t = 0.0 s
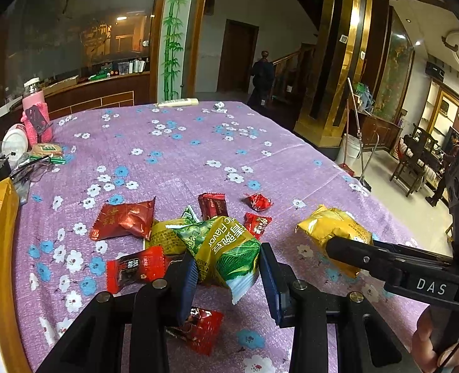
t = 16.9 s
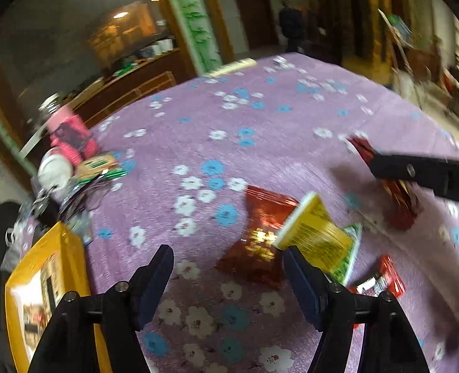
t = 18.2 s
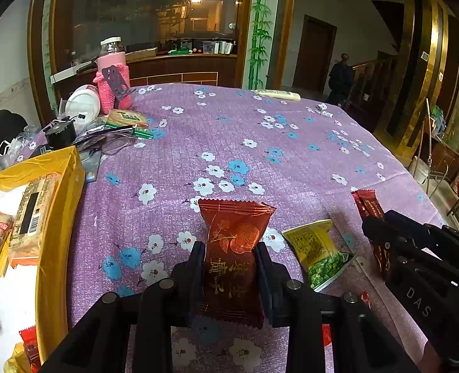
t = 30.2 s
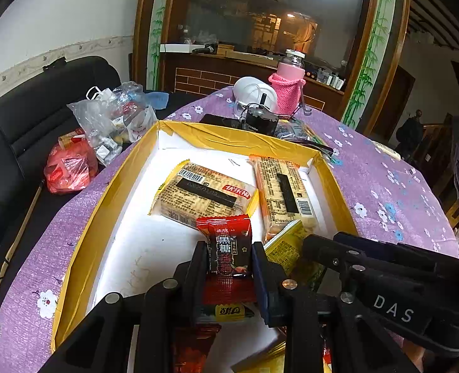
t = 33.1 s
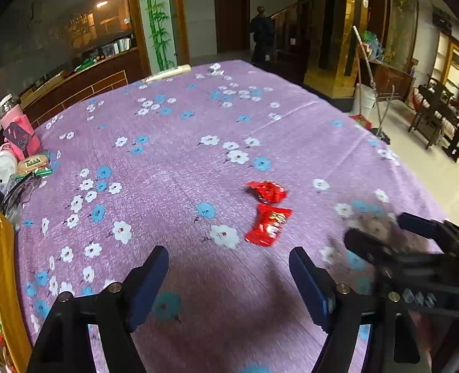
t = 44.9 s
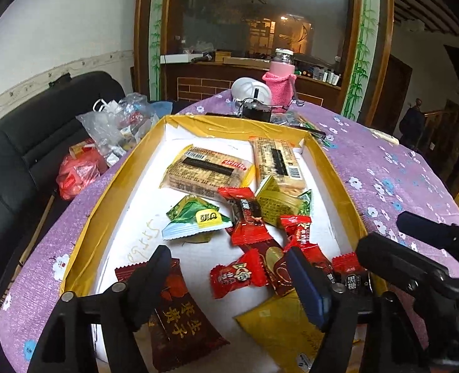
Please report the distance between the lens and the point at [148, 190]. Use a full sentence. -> In this image, the depth of the point at [148, 190] is roughly 8 inches.
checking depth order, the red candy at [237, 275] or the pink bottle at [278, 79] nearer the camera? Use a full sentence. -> Looking at the red candy at [237, 275] and the pink bottle at [278, 79], the camera sits closer to the red candy.
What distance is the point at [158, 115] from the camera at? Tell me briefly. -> The point at [158, 115] sits 40 inches from the camera.
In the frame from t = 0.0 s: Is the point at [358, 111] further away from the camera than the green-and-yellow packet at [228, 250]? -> yes
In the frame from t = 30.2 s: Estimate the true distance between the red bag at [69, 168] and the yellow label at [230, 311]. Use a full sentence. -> The straight-line distance between the red bag at [69, 168] and the yellow label at [230, 311] is 29 inches.
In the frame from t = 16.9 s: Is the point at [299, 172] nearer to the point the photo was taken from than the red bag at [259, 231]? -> no
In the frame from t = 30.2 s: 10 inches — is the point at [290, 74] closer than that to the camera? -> no
